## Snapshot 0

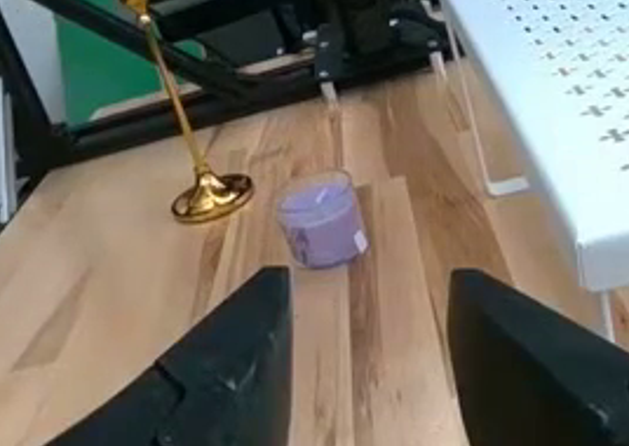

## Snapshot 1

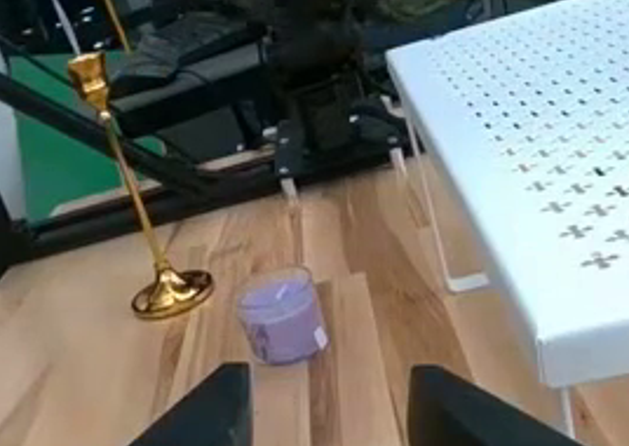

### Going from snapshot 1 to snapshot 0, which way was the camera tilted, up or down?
Down

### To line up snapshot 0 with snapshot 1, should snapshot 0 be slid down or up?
Down

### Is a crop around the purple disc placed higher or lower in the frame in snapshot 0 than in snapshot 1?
Higher

